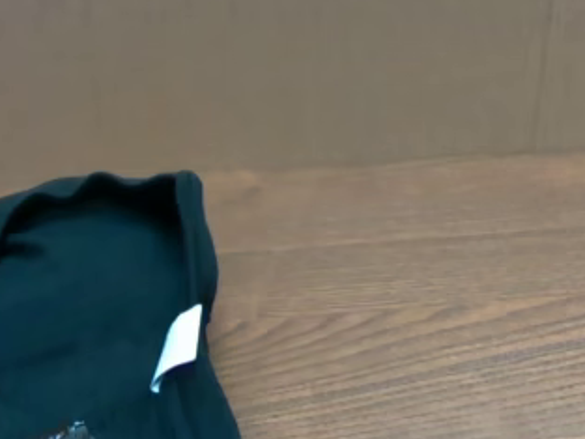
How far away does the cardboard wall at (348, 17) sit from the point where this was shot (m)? 0.551
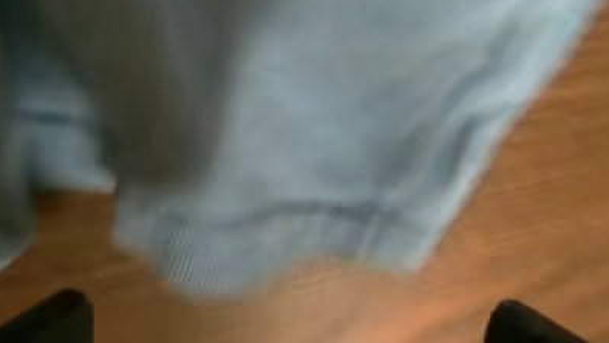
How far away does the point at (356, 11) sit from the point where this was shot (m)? 0.097
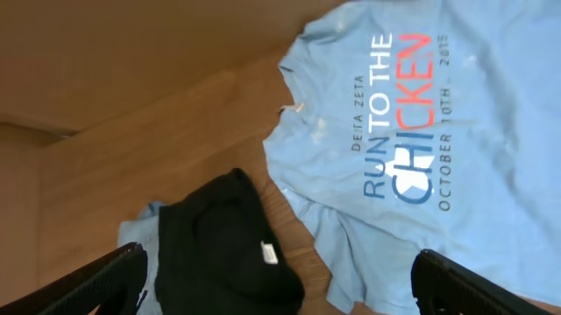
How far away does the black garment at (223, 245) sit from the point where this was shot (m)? 0.392
